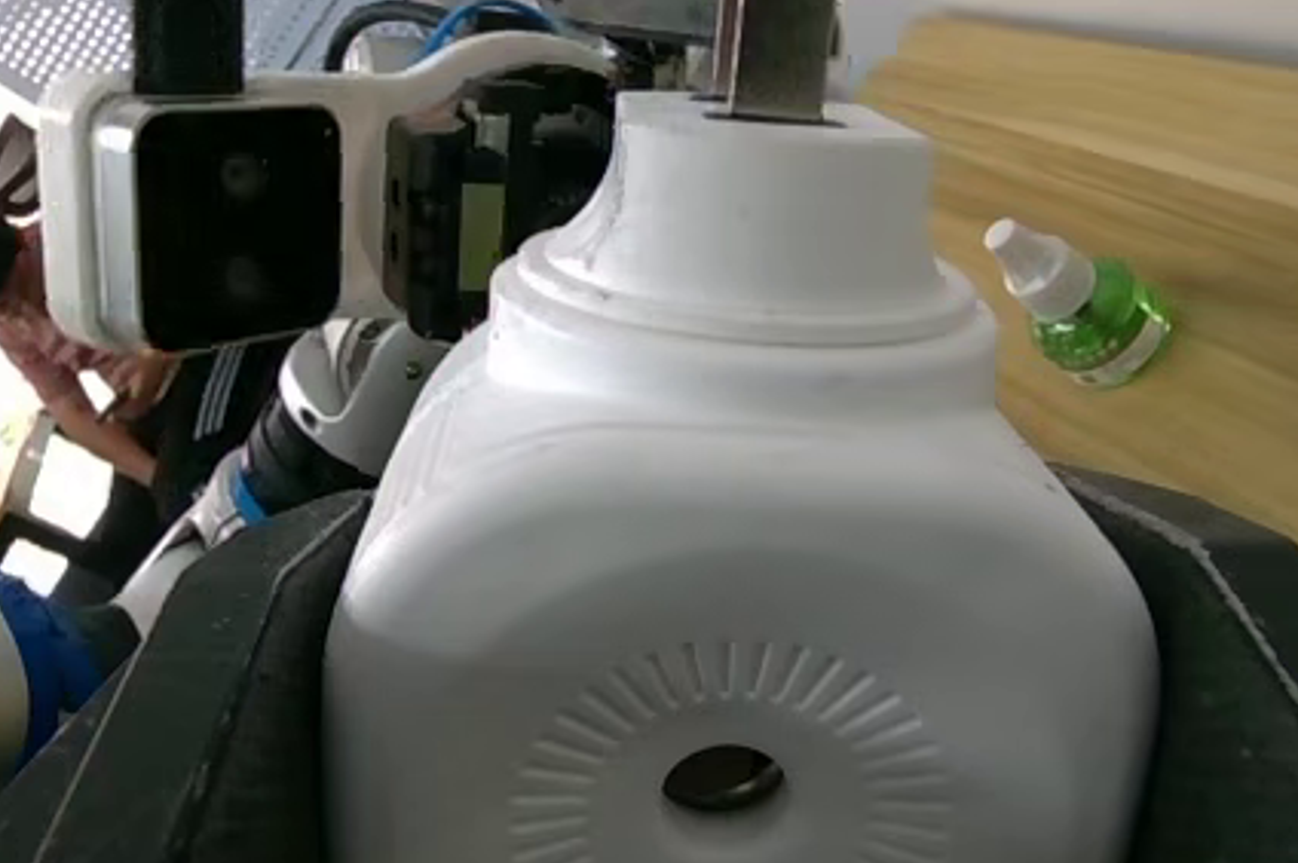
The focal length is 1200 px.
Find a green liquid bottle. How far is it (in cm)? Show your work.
Pixel: (1103, 322)
Edge pixels: (998, 224), (1143, 369)
Size in pixels = sqrt((1143 - 998)^2 + (369 - 224)^2) = 205 px
Actual size ≈ 7.5 cm
Distance = focal length * actual size / size in pixels = 1200 * 7.5 / 205 = 43.9 cm
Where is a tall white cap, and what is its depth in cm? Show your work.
Pixel: (1048, 273)
Edge pixels: (998, 224), (1078, 304)
Size in pixels = sqrt((1078 - 998)^2 + (304 - 224)^2) = 113 px
Actual size ≈ 4.1 cm
Distance = focal length * actual size / size in pixels = 1200 * 4.1 / 113 = 43.5 cm
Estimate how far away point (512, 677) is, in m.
0.074
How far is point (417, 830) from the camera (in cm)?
7.9
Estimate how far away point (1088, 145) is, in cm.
51.5
